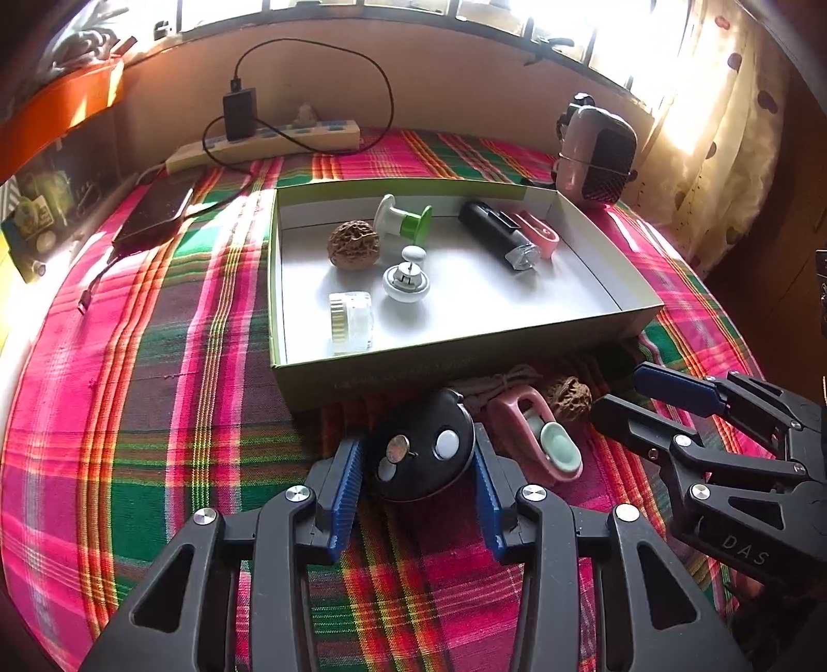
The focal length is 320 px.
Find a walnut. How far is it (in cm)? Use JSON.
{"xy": [354, 241], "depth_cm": 16.7}
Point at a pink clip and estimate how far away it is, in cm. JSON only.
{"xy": [538, 232], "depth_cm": 22.0}
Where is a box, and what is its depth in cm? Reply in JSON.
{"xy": [486, 318], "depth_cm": 18.0}
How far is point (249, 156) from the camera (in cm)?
29.3
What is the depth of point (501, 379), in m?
0.141
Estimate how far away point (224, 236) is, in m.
0.198
